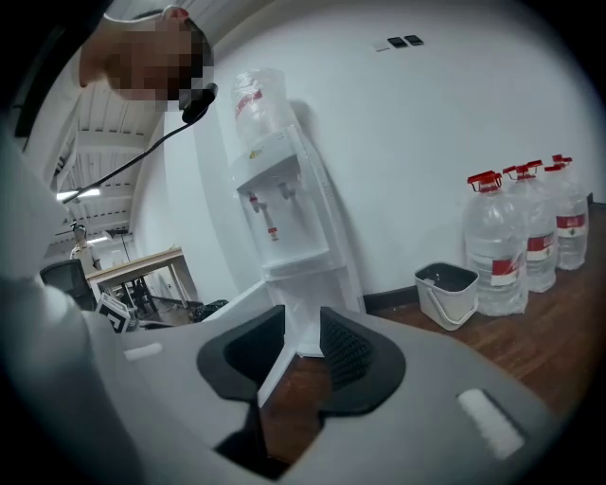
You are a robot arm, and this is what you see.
Depth to the dispenser located at [278, 219], please. Use mm. A rough figure will do. Leave out the unit.
450
depth of the surface at [386, 161]
Use mm. A rough figure will do. Leave out the unit.
515
what's the real distance the surface at [371, 296] to the dispenser located at [278, 219]
Use mm. A rough figure will do. Leave out the unit.
599
Compute the depth of the surface at [257, 252] in camera coordinates. Use mm. A rough figure will do. Leave out the unit.
479
Tell me the distance from the viewpoint to the surface at [218, 144]. Use mm. A rough figure will do. Leave out the unit.
766
Estimate the distance that separates the surface at [217, 138] and the surface at [257, 252]. Use mm. A rough figure will do. Leave out the unit.
894
